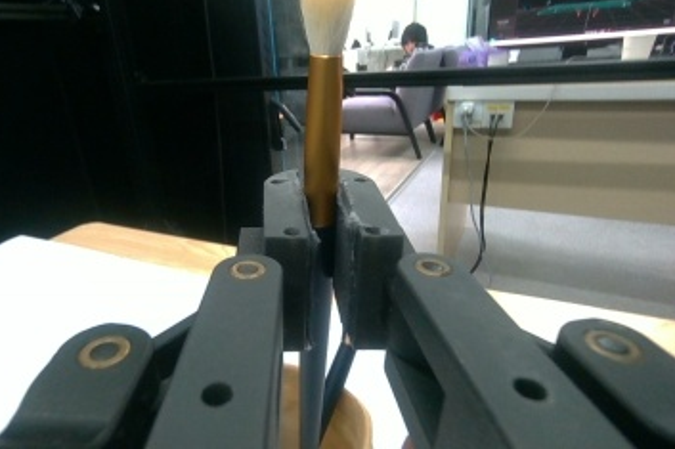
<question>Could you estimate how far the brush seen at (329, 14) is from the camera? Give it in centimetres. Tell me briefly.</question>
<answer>9.1 centimetres or so.</answer>
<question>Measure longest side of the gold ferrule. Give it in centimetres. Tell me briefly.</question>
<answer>I'd put the gold ferrule at 4.1 centimetres.</answer>
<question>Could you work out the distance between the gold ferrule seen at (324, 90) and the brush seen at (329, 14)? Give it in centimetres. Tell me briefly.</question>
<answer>Approximately 1.6 centimetres.</answer>
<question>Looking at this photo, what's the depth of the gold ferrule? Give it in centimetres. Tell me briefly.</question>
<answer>It's about 9.8 centimetres away.</answer>
